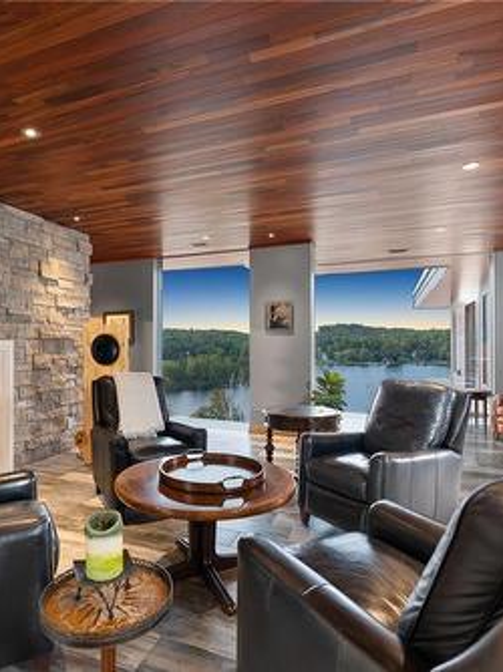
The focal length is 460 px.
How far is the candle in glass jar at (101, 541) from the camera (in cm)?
127.9
